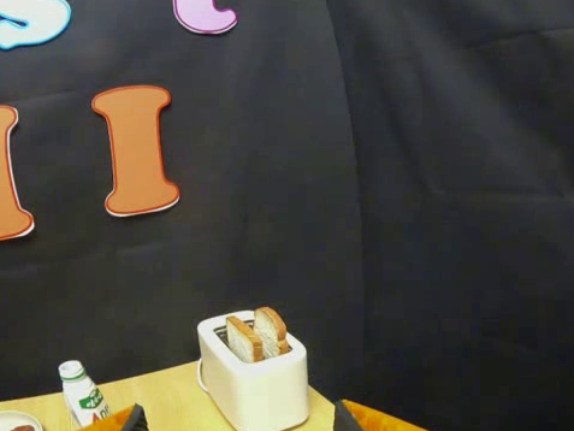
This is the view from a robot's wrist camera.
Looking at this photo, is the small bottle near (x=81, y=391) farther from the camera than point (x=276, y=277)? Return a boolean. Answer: False
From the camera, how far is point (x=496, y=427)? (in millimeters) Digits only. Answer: 673
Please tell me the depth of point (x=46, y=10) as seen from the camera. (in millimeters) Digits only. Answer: 606
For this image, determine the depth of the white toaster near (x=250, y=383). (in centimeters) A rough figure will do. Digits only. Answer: 46
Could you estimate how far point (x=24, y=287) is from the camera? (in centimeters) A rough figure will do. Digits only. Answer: 66
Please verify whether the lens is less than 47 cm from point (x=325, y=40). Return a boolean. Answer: False
